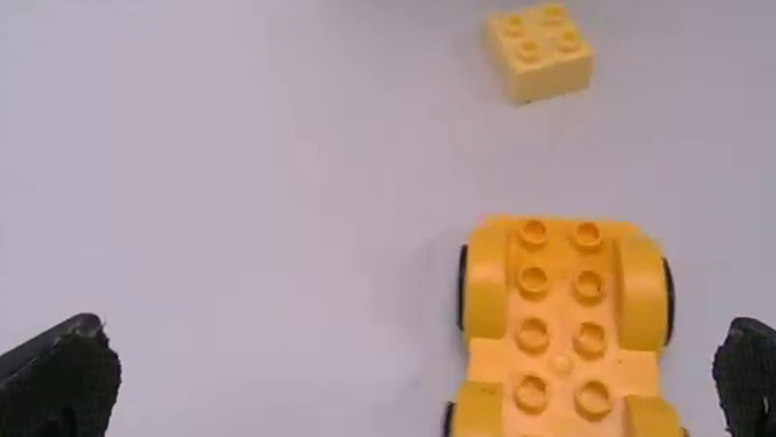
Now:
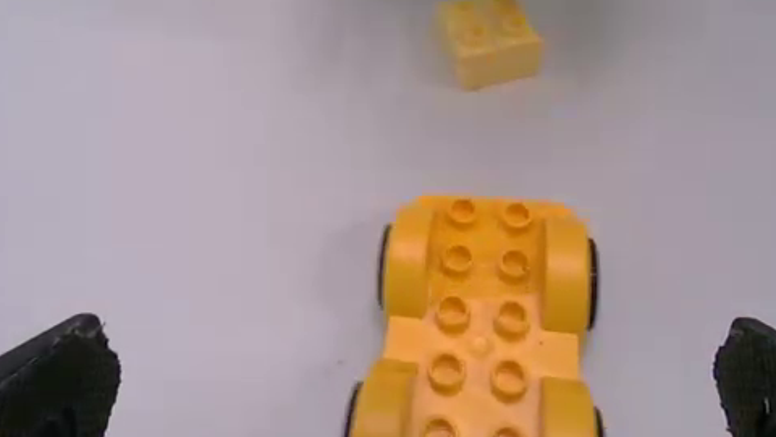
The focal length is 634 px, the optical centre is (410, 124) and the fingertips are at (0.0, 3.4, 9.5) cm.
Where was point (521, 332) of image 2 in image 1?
[600, 351]
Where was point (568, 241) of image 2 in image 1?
[642, 261]
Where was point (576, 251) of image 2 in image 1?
[652, 271]
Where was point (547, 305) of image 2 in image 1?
[625, 324]
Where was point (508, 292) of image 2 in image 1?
[585, 312]
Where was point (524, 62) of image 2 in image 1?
[577, 75]
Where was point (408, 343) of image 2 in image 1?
[491, 364]
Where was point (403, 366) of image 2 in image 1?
[490, 387]
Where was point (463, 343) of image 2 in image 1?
[545, 363]
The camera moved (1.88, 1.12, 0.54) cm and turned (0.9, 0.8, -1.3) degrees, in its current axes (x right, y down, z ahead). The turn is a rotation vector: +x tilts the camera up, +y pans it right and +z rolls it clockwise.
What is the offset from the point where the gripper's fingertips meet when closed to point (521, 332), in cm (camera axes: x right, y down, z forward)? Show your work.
In image 1: (600, 351)
Lens distortion: small
Corrected for the turn = (600, 351) rotated by (-0.9, -0.8, 1.3) degrees = (586, 366)
Disparity in x = 586 - 521 = 65 px
Pixels from centre = 586 - 410 = 176 px
Depth = (focal length × move right - pixels from centre × move ahead) / disparity = (634 × 1.88 - 176 × 0.54) / 65 = (1191.92 - 95.04) / 65 = 1096.88 / 65 = 16.9 cm
Right of the camera = (x - centre x) × depth / focal length = (521 - 410) × 16.9 / 634 = 3.0 cm
Down from the camera = (y - centre y) × depth / focal length = (332 - 124) × 16.9 / 634 = 5.5 cm
From the fingertips = (right, down, depth) - fingertips = (3.0, 5.5, 16.9) - (0.0, 3.4, 9.5) = (3.0, 2.1, 7.4) cm
Between the fingers? no
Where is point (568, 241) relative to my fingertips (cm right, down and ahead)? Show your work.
In image 1: (642, 261)
Lens distortion: small
Corrected for the turn = (642, 261) rotated by (-0.9, -0.8, 1.3) degrees = (630, 276)
Disparity in x = 630 - 568 = 62 px
Pixels from centre = 630 - 410 = 220 px
Depth = (focal length × move right - pixels from centre × move ahead) / disparity = (634 × 1.88 - 220 × 0.54) / 62 = (1191.92 - 118.8) / 62 = 1073.12 / 62 = 17.3 cm
Right of the camera = (x - centre x) × depth / focal length = (568 - 410) × 17.3 / 634 = 4.3 cm
Down from the camera = (y - centre y) × depth / focal length = (241 - 124) × 17.3 / 634 = 3.2 cm
From the fingertips = (right, down, depth) - fingertips = (4.3, 3.2, 17.3) - (0.0, 3.4, 9.5) = (4.3, -0.2, 7.8) cm
Between the fingers? no
